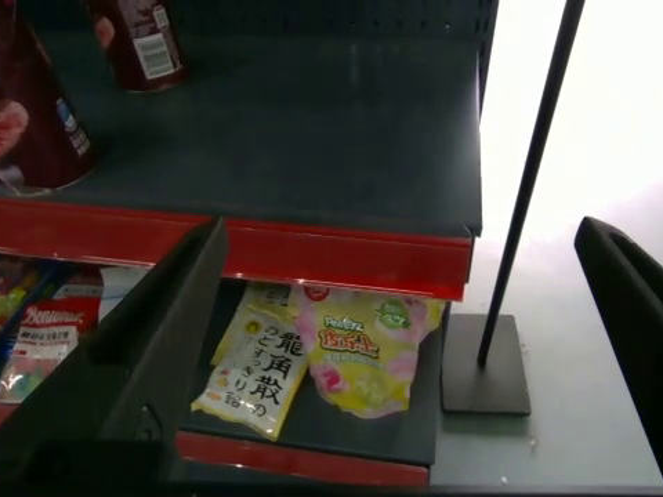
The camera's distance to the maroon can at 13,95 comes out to 27.4 cm.
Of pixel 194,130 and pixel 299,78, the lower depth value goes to pixel 194,130.
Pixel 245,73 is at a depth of 43.9 cm.
